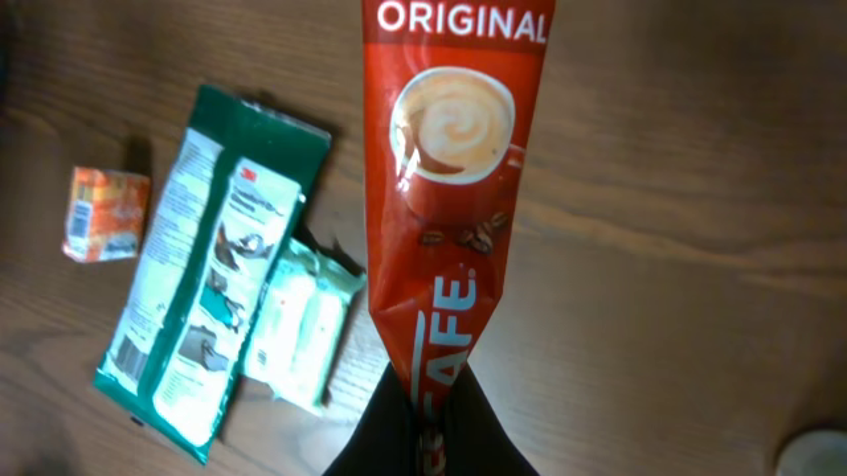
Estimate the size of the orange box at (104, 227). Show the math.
Actual span ≈ 7.4 cm
Edge pixels: (100, 260), (113, 171)
Span in the image = √((113 − 100)² + (260 − 171)²) = 90 px
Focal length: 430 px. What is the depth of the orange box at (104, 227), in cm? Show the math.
Distance = focal length × actual span ÷ span in the image = 430 × 7.4 ÷ 90 = 35.4 cm
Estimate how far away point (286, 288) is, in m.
0.334
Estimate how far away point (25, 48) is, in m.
0.399
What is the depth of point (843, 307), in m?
0.283
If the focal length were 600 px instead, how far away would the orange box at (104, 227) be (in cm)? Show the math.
Distance = focal length × actual span ÷ span in the image = 600 × 7.4 ÷ 90 = 49.3 cm
